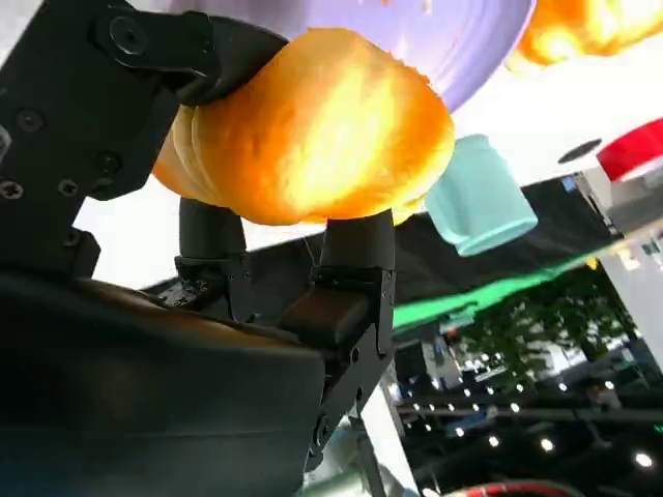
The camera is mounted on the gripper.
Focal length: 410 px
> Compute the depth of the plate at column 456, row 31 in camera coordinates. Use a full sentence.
The distance from the camera to the plate at column 456, row 31 is 22.6 cm.
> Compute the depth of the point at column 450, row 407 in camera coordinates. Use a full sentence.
The distance from the camera to the point at column 450, row 407 is 445.1 cm.
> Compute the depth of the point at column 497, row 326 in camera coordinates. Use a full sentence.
The distance from the camera to the point at column 497, row 326 is 403.5 cm.
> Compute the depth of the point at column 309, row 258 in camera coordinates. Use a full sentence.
The distance from the camera to the point at column 309, row 258 is 82.4 cm.
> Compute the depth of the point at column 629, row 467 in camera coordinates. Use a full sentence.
The distance from the camera to the point at column 629, row 467 is 376.9 cm.
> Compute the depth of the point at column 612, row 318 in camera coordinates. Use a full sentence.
The distance from the camera to the point at column 612, row 318 is 331.4 cm.
